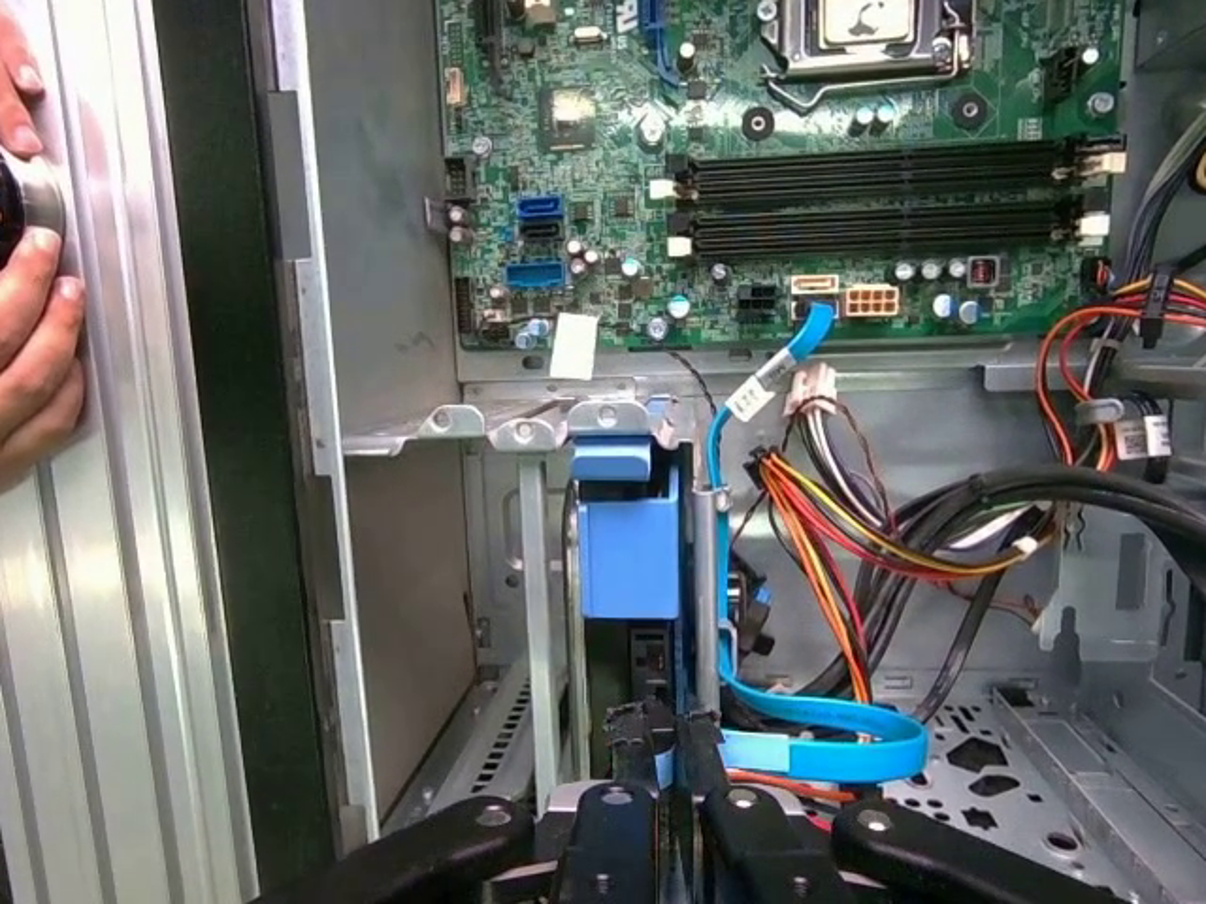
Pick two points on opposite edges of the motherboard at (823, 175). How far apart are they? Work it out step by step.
Actual size ≈ 24.2 cm
Opposite edges: (447, 175), (1114, 175)
Size in the image = 1114 − 447 = 667 px
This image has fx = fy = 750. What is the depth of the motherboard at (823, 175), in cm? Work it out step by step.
Depth = focal length × actual size ÷ size in the image = 750 × 24.2 ÷ 667 = 27.2 cm
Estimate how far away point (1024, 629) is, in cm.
31.1
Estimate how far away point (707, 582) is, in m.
0.17
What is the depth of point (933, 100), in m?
0.27
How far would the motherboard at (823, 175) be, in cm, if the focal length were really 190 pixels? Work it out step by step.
Depth = focal length × actual size ÷ size in the image = 190 × 24.2 ÷ 667 = 6.9 cm
